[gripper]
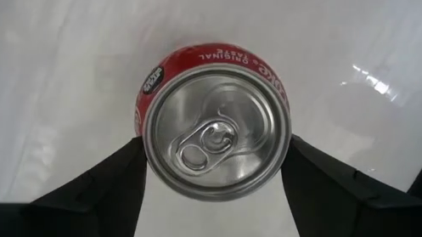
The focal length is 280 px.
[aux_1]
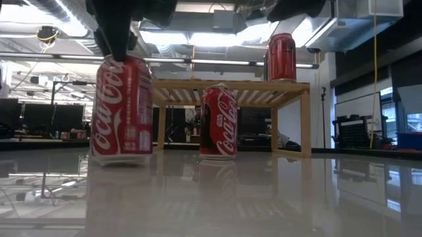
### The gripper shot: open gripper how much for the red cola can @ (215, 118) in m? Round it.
0.05

